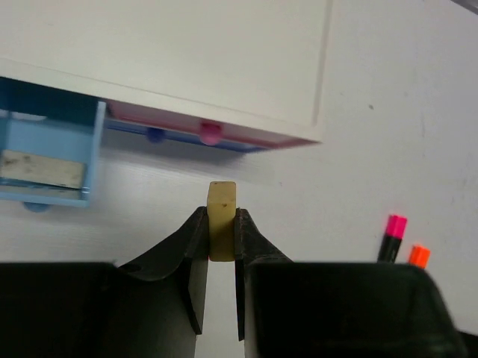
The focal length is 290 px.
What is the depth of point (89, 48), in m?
0.168
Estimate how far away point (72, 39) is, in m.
0.166
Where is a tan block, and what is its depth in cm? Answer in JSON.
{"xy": [222, 217], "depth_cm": 13.1}
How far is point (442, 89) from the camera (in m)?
0.480
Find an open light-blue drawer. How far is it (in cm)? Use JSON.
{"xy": [95, 153], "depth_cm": 17.8}
